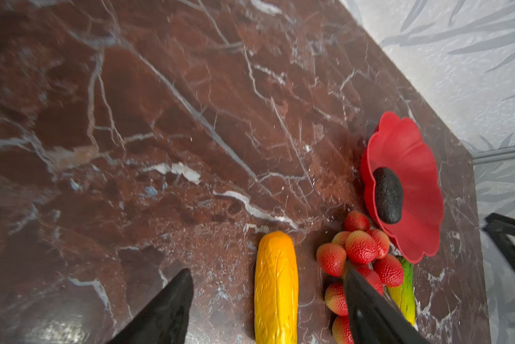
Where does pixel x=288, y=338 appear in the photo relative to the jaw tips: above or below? Below.
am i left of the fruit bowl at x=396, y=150 Yes.
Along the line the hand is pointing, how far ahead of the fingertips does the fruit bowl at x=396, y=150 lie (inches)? Approx. 13.0in.
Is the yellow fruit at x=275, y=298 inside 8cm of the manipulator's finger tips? No.
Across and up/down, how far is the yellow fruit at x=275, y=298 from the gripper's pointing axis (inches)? 0.4in to the right, 4.5in down.
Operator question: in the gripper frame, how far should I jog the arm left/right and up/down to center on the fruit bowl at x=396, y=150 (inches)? 11.1in to the right, 2.9in down.
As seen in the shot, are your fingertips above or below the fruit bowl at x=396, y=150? Below.
